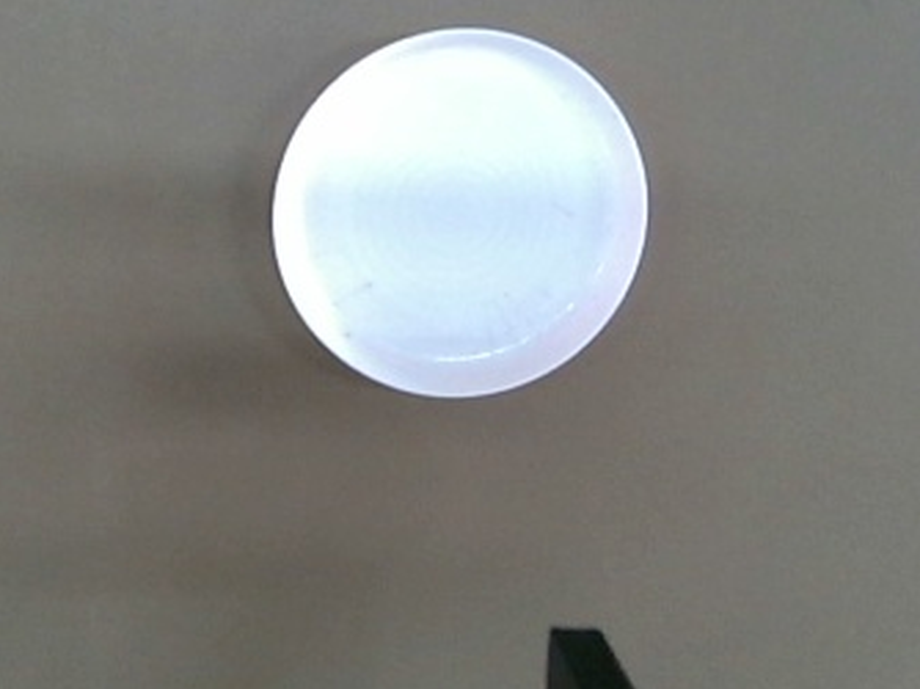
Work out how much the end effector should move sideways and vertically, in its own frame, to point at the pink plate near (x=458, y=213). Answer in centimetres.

It's 8.9 centimetres right and 4.1 centimetres up in the gripper's frame.

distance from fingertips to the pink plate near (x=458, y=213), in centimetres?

39.6 centimetres, roughly.

